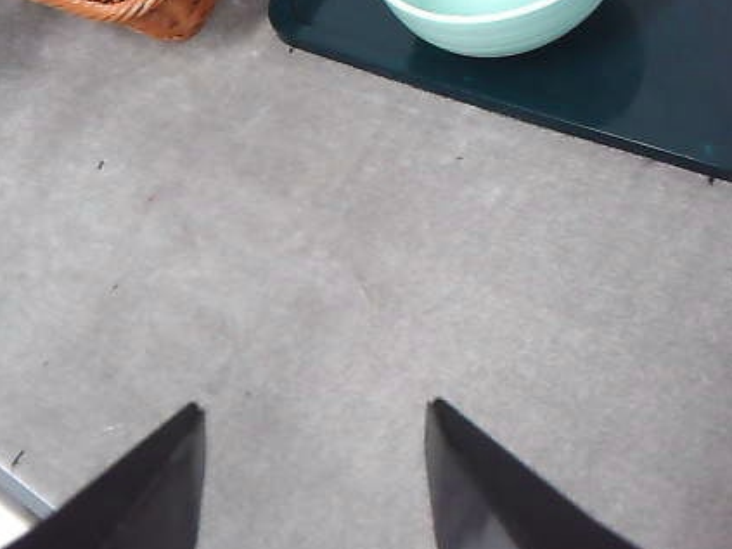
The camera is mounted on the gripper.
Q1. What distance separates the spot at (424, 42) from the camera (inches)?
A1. 15.3

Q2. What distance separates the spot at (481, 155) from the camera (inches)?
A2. 14.2

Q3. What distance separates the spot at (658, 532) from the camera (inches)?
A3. 11.2

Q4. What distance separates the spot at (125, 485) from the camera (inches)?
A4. 3.7

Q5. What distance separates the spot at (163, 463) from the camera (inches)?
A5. 3.9

